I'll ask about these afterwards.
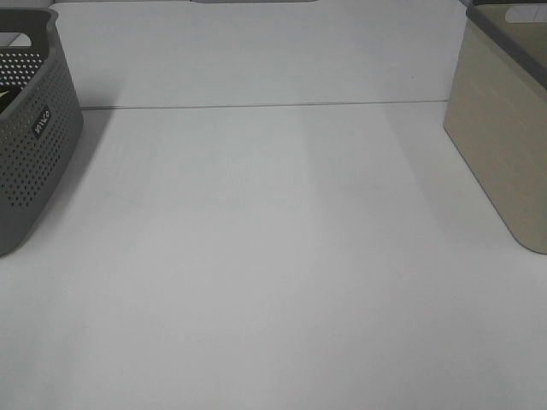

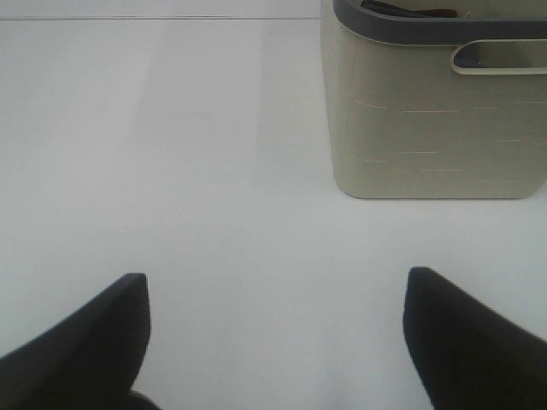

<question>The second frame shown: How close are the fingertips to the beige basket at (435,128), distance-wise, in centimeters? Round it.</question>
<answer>29</answer>
